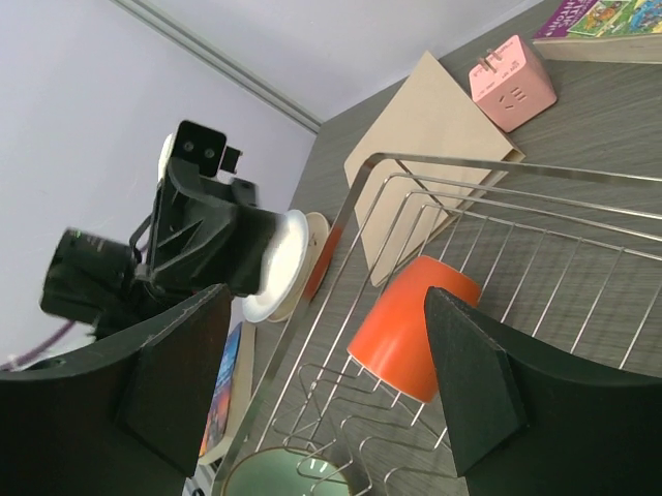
If the arm must approach the book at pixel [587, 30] from the side without crossing over the smooth orange cup in the image, should it come from the left or right?

right

Scanning the gripper right-to-left across the camera view, does it line up with the book after or before crossing where it is now?

before

